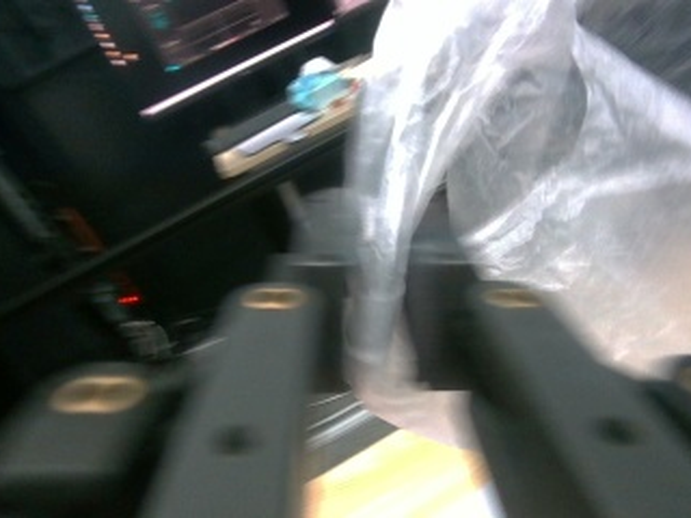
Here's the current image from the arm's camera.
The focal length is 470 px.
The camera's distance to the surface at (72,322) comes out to 4.1 feet.
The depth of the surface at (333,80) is 3.8 feet.
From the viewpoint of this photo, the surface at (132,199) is 5.4 feet away.
